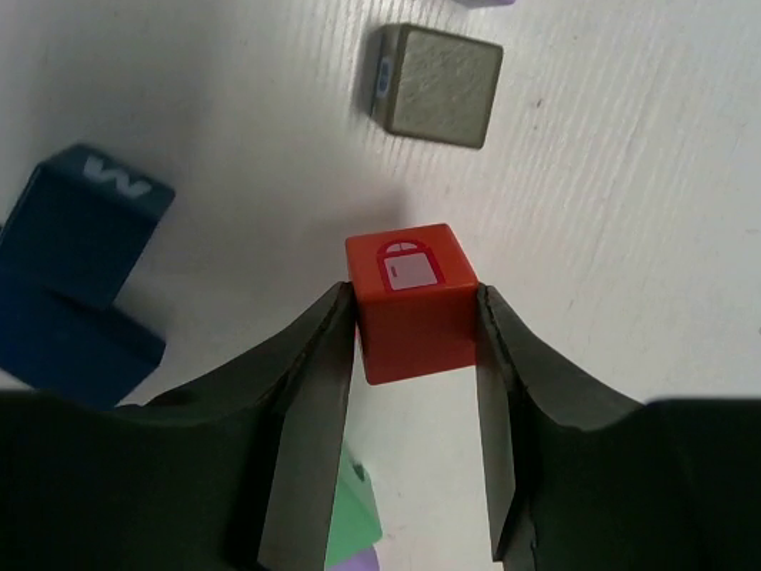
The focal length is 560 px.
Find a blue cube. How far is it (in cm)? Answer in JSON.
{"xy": [86, 214], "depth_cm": 13.7}
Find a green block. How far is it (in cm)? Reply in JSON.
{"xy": [356, 531], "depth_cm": 19.3}
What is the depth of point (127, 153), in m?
0.161
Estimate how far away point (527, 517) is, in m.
0.064
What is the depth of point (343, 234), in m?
0.187
